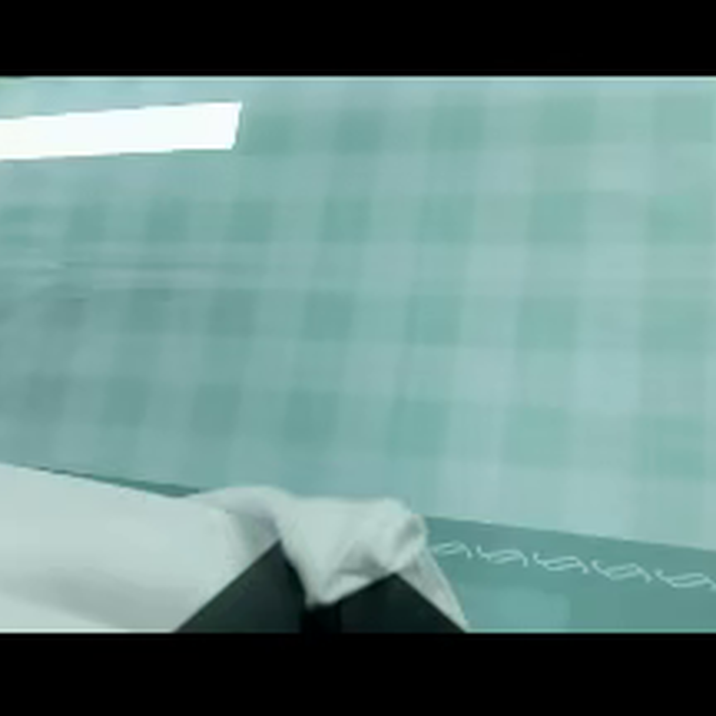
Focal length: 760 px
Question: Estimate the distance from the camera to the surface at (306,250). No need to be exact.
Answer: 582 mm

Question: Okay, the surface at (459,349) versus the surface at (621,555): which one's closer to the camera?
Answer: the surface at (621,555)

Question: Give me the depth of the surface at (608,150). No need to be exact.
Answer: 541 mm

